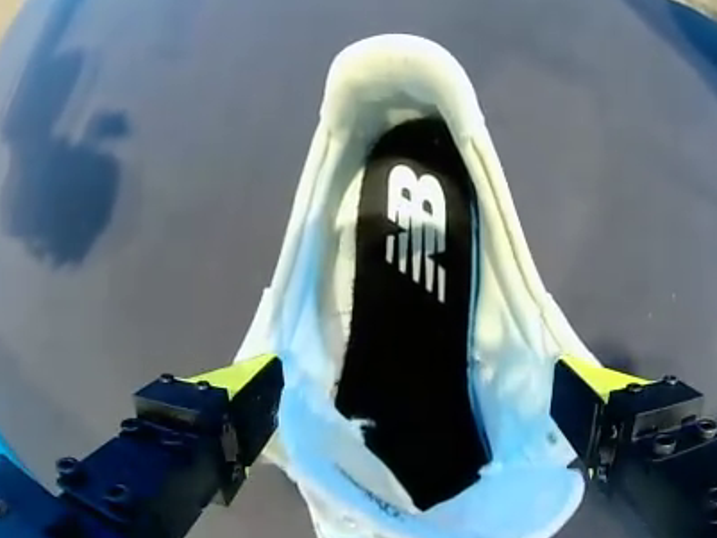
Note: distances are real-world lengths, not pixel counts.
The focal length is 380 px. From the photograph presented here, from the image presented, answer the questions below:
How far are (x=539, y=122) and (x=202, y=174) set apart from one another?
0.732 ft

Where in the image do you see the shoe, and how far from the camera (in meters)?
[390, 77], 0.098 meters

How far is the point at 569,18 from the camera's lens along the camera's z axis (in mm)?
202

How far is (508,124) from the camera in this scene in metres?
0.205

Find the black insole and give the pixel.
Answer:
(410,301)

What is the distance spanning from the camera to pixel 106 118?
26.4 centimetres

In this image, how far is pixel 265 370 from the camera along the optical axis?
10.2 cm

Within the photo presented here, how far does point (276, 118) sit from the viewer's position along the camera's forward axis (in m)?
0.231

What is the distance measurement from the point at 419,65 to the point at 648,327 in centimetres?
20.4

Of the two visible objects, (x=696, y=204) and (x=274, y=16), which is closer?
(x=696, y=204)

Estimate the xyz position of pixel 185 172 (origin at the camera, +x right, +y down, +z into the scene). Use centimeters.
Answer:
(-12.4, -6.3, 24.0)

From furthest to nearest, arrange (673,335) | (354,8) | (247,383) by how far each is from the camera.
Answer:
(354,8) > (673,335) > (247,383)

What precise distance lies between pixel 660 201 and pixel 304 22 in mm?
283

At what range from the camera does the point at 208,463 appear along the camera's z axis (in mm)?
67

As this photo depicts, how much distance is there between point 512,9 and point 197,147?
0.249 metres

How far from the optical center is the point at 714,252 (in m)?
0.171

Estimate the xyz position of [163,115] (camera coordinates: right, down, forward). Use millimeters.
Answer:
(-157, -112, 250)

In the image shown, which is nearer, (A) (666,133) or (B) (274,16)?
(A) (666,133)

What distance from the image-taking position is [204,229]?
23.3 cm
